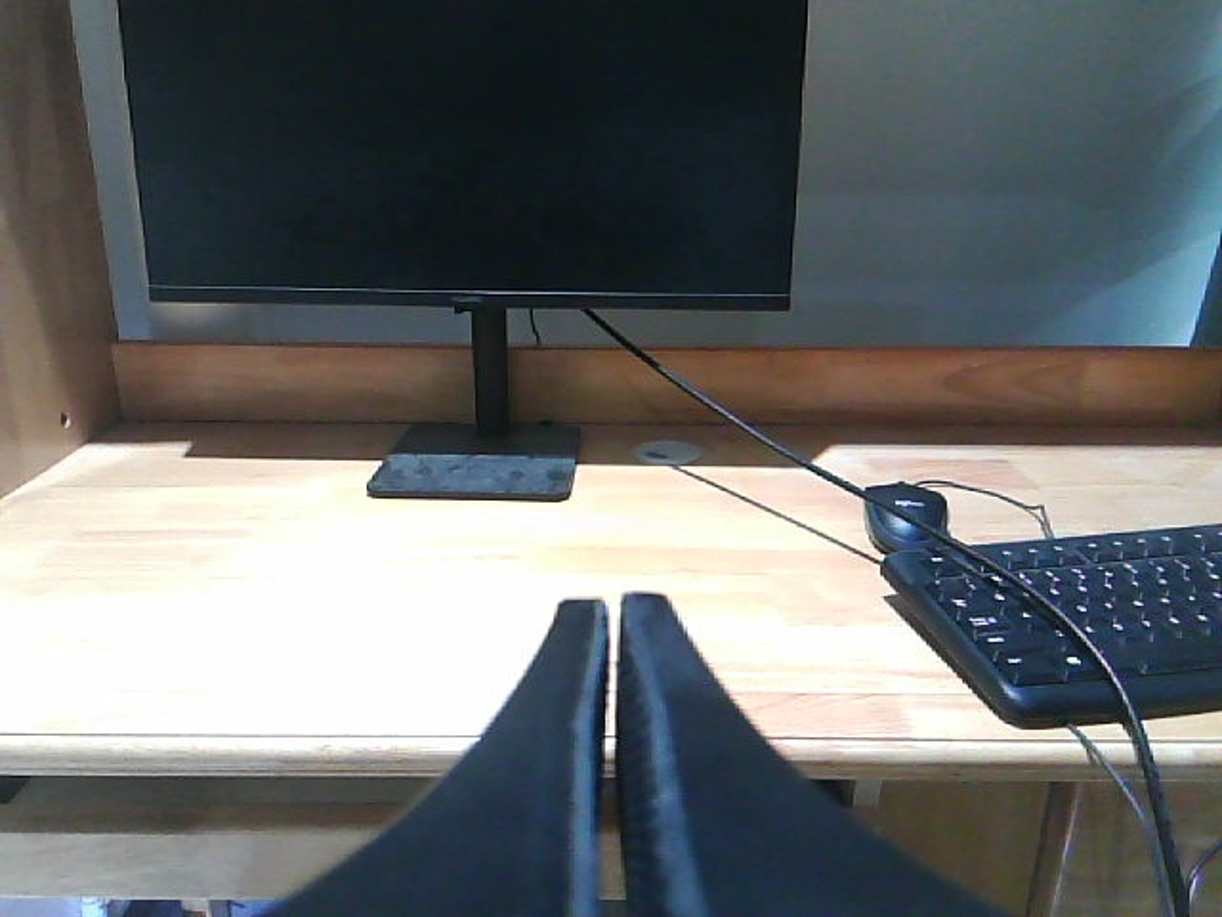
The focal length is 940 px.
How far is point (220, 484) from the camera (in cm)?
84.8
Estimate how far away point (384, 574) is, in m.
0.659
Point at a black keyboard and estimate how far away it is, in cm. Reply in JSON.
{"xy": [1087, 612], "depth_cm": 57.5}
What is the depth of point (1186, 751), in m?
0.498
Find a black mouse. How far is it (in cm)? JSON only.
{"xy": [913, 507], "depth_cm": 71.5}
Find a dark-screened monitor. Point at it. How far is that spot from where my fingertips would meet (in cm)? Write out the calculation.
Where the fingertips would meet: pixel (613, 664), depth: about 12.0 cm
Dark-screened monitor: pixel (457, 146), depth: about 75.9 cm
Ahead = object depth - fingertip depth = 75.9 - 12.0 = 63.9 cm
Right of the fingertips: about -12.5 cm
Down from the fingertips: about -25.7 cm
Straight-line distance = sqrt(ahead^2 + right^2 + down^2) = sqrt(63.9^2 + (-12.5)^2 + (-25.7)^2) = 70.0 cm
